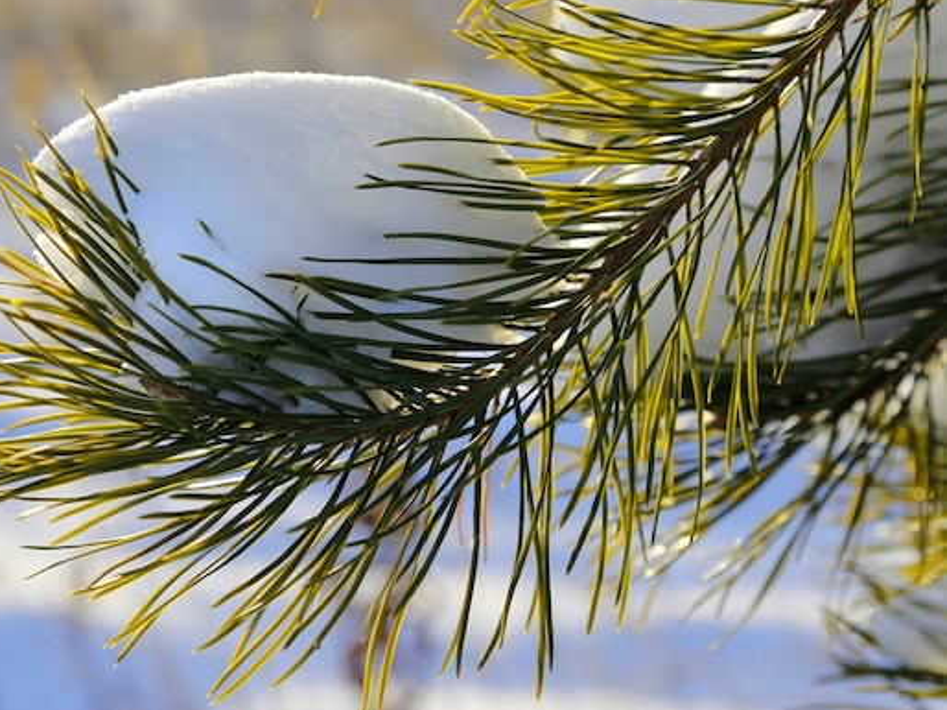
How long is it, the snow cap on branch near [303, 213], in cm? 12.0
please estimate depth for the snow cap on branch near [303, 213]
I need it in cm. 51.7
